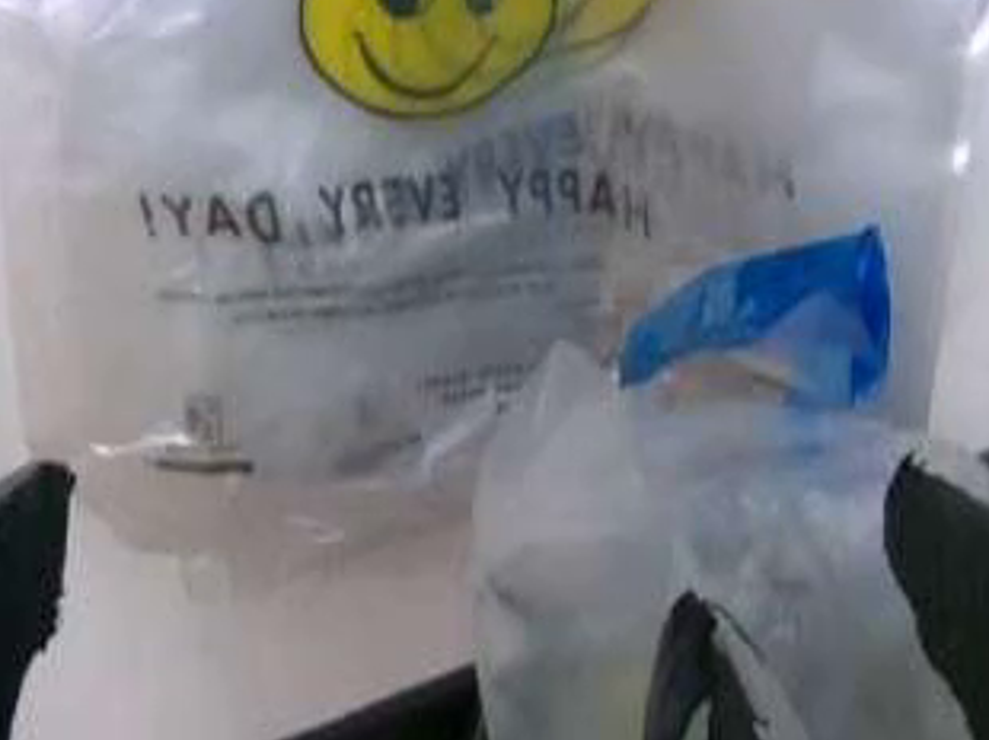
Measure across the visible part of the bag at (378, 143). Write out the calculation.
Physical size ≈ 32.7 cm
Edge pixels: (1, 143), (955, 143)
Apparent size = 955 - 1 = 954 px
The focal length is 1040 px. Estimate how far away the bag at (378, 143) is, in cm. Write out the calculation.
Distance = focal length * physical size / apparent size = 1040 * 32.7 / 954 = 35.6 cm
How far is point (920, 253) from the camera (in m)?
0.38
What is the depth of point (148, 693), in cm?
53.4
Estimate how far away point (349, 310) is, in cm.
40.1
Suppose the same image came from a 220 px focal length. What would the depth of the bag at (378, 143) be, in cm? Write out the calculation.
Distance = focal length * physical size / apparent size = 220 * 32.7 / 954 = 7.5 cm
